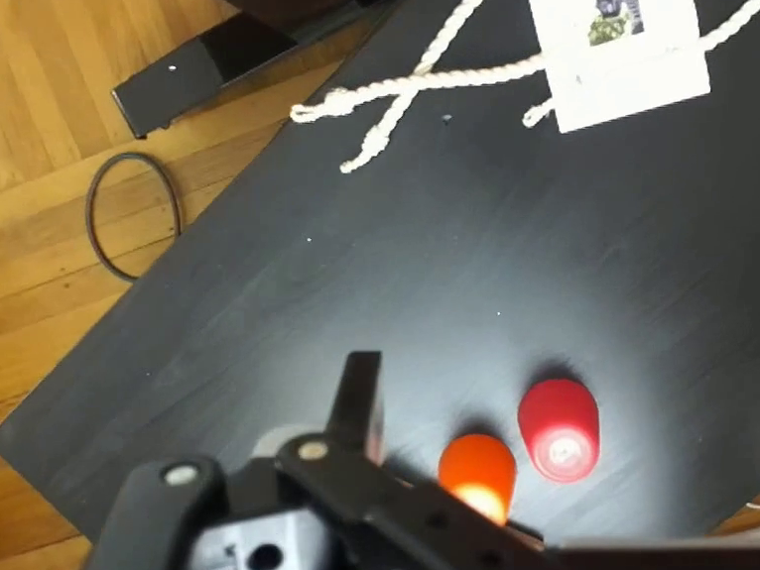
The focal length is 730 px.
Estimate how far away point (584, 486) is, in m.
0.697
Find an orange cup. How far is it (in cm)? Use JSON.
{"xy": [476, 461], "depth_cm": 65.4}
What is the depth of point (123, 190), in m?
1.151
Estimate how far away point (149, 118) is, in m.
0.978
